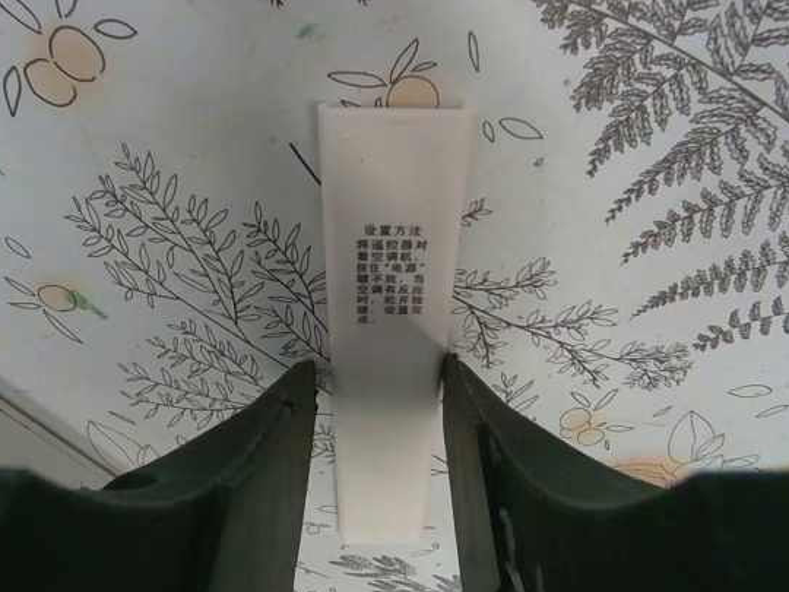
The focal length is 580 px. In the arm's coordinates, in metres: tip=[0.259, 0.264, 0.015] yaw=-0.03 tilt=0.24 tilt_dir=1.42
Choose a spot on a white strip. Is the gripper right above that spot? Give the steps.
White strip: at (392, 164)
Going straight down, the gripper lands at: (379, 372)
Gap right in the image ~ 0.002 m
Gap up in the image ~ 0.059 m
Image right, in the arm's axes = (cos(yaw), sin(yaw)) = (cos(-0.03), sin(-0.03)) = (1.000, -0.030)
Image up, in the arm's axes = (-sin(yaw), cos(yaw)) = (0.030, 1.000)
Move = gap right * image right + gap up * image up = 0.002 * (1.000, -0.030) + 0.059 * (0.030, 1.000) = (0.004, 0.059) m
Goal = tip + move = (0.259, 0.264) + (0.004, 0.059) = (0.263, 0.323) m
Distance to move = sqrt(0.004**2 + 0.059**2) = 0.059 m
Lined up (within 0.02 m)? 0.059 >= 0.02, so no
